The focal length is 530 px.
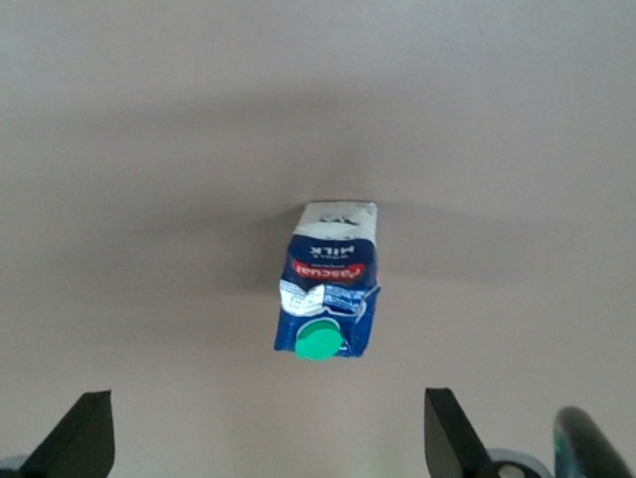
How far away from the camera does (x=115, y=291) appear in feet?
2.003

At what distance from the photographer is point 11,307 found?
629 mm

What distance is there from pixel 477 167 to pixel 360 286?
0.219 metres

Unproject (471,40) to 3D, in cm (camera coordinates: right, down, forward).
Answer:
(14.3, -18.6, 48.5)

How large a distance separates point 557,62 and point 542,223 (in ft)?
0.525

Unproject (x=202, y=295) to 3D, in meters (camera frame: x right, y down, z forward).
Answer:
(-0.132, 0.064, 0.604)

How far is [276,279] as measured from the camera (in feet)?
1.939

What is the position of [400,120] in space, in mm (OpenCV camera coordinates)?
(81, -117, 517)

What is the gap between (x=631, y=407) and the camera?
2.027 feet

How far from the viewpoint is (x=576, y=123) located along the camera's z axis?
50.6cm

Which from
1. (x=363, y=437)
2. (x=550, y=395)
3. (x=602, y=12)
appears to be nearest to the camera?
(x=602, y=12)

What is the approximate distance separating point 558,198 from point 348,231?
0.752 feet

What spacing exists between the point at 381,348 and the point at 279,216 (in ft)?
0.636

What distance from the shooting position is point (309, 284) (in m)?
0.384

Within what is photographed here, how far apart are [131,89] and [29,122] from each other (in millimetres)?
122

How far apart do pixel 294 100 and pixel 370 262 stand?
19.5 centimetres

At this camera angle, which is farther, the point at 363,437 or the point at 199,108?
the point at 363,437

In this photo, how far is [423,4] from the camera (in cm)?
47.6

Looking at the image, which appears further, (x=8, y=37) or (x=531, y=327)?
(x=531, y=327)

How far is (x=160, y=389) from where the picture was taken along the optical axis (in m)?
0.656

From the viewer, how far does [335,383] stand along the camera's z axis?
2.082 feet

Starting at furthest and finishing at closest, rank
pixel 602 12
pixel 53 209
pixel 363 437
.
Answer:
pixel 363 437 → pixel 53 209 → pixel 602 12
